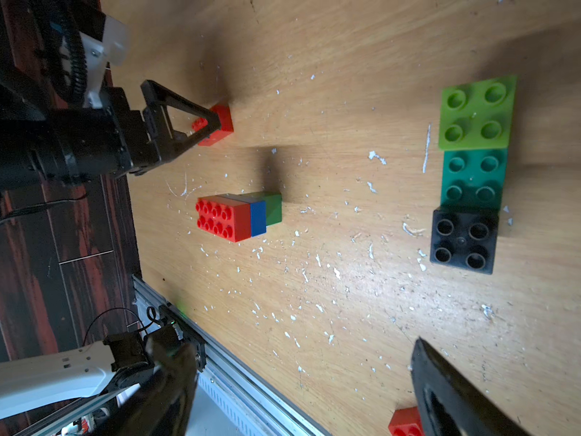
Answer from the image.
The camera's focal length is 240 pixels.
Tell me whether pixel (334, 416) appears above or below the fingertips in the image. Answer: Below
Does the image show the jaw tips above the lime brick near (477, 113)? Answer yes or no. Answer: No
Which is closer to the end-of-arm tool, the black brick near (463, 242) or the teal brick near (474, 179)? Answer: The black brick
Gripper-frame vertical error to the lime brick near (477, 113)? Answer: Up: 7.6 cm
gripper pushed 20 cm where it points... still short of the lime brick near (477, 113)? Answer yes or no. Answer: No
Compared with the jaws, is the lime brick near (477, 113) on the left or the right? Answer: Right
